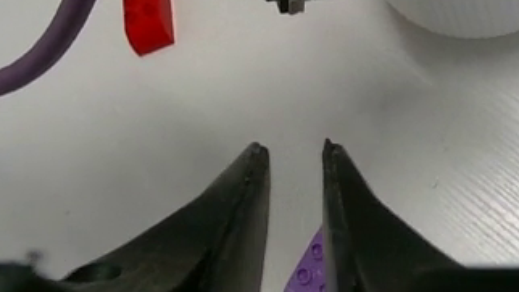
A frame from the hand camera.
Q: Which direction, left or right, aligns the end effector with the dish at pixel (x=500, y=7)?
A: right
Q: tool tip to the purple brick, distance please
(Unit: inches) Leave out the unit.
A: 8.9
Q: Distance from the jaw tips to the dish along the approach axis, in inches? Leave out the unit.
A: 6.4
